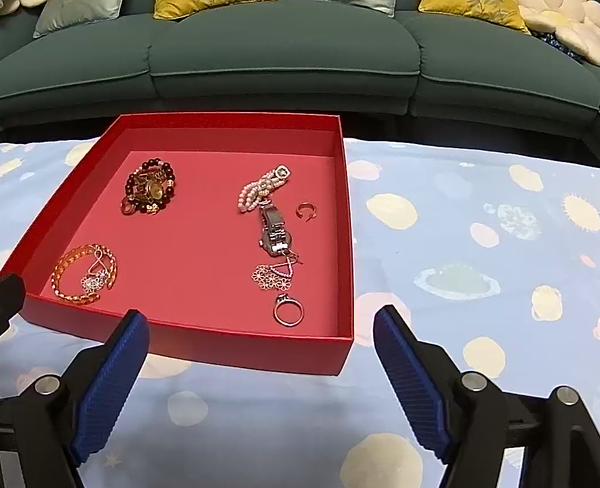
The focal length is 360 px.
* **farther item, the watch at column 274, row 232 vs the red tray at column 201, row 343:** the watch
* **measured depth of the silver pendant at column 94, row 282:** 25 cm
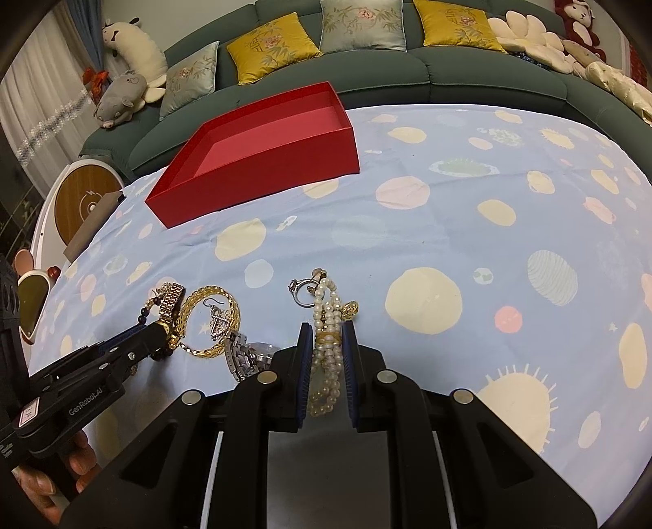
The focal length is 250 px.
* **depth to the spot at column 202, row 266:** 21 cm
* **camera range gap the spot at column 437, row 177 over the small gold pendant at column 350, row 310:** 6 cm
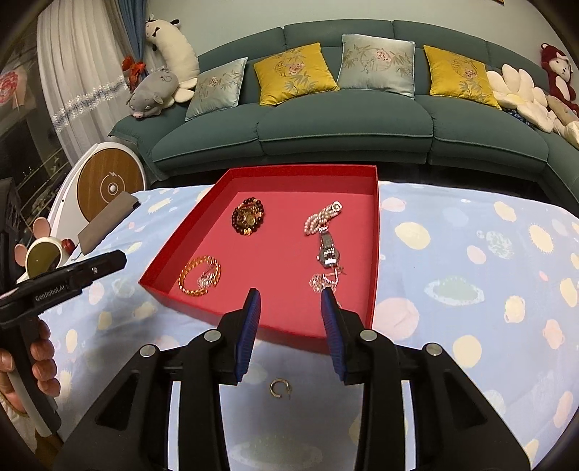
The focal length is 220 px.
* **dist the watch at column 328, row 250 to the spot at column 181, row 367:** 20 cm
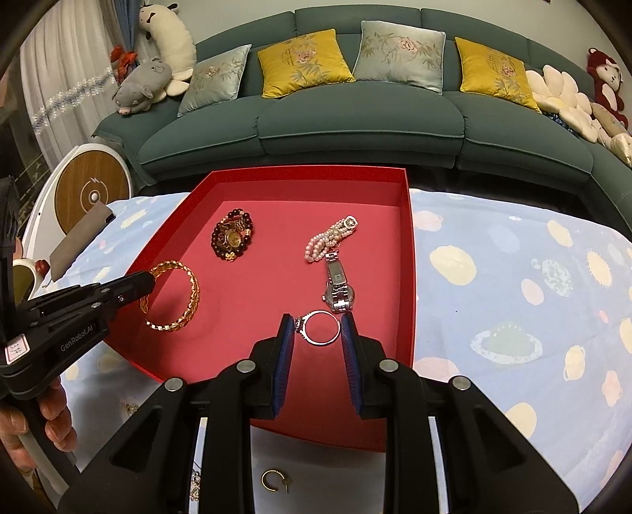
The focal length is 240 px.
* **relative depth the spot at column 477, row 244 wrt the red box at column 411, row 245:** 5 cm
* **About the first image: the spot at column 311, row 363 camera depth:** 20 cm
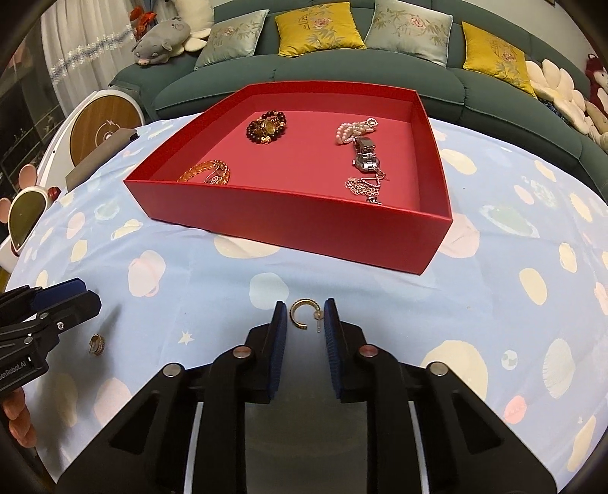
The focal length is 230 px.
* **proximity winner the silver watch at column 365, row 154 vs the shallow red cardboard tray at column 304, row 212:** the shallow red cardboard tray
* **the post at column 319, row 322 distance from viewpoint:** 12 cm
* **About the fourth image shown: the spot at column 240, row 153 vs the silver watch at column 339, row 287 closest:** the silver watch at column 339, row 287
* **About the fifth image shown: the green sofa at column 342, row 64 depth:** 65 cm
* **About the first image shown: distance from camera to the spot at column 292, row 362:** 20 cm
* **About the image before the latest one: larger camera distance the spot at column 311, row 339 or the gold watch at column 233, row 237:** the gold watch at column 233, row 237
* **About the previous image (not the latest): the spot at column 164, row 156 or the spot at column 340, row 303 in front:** the spot at column 340, row 303
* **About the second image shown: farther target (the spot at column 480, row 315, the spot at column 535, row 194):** the spot at column 535, row 194
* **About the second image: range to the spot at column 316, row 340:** 12 cm
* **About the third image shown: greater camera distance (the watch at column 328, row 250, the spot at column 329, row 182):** the spot at column 329, row 182
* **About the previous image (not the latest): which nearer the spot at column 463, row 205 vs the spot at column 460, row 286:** the spot at column 460, row 286
